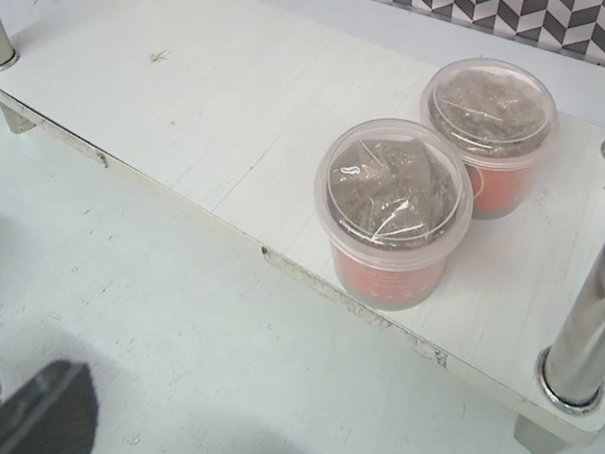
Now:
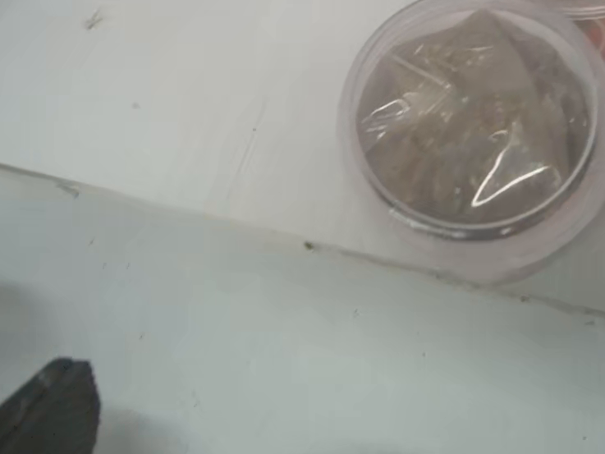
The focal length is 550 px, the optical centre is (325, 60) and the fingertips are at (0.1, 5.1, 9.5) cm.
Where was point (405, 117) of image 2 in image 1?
[357, 176]
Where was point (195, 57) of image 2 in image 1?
[224, 109]
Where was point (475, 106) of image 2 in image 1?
[397, 184]
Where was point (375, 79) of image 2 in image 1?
[348, 151]
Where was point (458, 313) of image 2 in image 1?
[344, 347]
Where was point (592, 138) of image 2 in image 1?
[451, 219]
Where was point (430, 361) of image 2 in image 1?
[313, 372]
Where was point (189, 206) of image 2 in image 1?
[190, 198]
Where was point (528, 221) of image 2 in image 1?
[405, 244]
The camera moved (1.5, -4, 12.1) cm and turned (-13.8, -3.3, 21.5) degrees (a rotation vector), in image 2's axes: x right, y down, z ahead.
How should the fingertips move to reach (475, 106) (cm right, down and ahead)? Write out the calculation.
In image 1: (397, 184)
Lens distortion: small, but non-square pixels can throw off triangulation
Depth: about 15.9 cm
Right of the camera = (x - centre x) * depth / focal length = (475 - 325) * 15.9 / 550 = 4.3 cm
Down from the camera = (y - centre y) * depth / focal length = (106 - 60) * 15.9 / 550 = 1.3 cm
From the fingertips = (right, down, depth) - fingertips = (4.3, 1.3, 15.9) - (0.1, 5.1, 9.5) = (4.2, -3.8, 6.4) cm
Between the fingers? no
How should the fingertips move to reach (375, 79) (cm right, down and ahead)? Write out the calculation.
In image 1: (348, 151)
Lens distortion: small, but non-square pixels can throw off triangulation
Depth: about 17.2 cm
Right of the camera = (x - centre x) * depth / focal length = (375 - 325) * 17.2 / 550 = 1.6 cm
Down from the camera = (y - centre y) * depth / focal length = (79 - 60) * 17.2 / 550 = 0.6 cm
From the fingertips = (right, down, depth) - fingertips = (1.6, 0.6, 17.2) - (0.1, 5.1, 9.5) = (1.5, -4.5, 7.7) cm
Between the fingers? no
